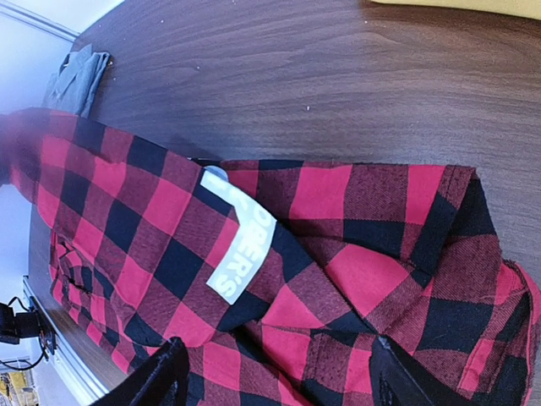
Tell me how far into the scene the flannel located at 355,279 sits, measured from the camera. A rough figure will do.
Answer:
15 centimeters
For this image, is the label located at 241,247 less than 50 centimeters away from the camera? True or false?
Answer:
True
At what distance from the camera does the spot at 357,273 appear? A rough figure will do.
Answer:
15 centimeters
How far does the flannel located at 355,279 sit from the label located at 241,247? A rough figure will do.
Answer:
8 centimeters
